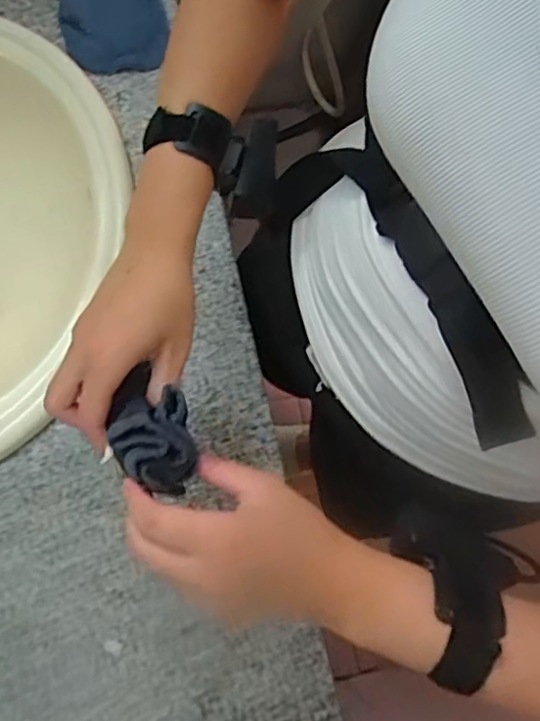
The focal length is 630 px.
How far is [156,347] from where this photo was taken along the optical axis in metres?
0.404

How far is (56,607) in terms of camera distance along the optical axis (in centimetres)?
57.6

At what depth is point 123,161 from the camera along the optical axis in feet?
2.063

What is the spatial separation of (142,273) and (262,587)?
0.194 meters

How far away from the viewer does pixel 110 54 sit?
66.3cm

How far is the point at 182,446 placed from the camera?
0.387 metres

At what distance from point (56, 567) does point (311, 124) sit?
1.246m

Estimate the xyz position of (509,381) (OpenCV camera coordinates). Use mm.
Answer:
(132, 6, 379)

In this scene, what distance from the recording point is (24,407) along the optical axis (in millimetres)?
590

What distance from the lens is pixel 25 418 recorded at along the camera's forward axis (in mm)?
590

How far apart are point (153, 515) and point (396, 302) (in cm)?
18.8

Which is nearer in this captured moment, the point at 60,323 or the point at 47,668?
the point at 47,668

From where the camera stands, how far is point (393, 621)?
15.40 inches

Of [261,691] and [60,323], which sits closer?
[261,691]

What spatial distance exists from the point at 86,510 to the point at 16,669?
0.434 ft

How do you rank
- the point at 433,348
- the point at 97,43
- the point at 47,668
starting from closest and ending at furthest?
the point at 433,348, the point at 47,668, the point at 97,43

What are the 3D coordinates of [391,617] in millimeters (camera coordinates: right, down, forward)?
(64, 135, 391)

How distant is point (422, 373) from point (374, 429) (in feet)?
0.311

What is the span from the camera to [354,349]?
1.493ft

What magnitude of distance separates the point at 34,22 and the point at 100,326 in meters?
0.496

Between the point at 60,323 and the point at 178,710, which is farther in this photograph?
the point at 60,323

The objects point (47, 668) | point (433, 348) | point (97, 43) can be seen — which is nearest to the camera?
point (433, 348)

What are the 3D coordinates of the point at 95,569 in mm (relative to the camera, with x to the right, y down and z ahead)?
(-157, 177, 585)
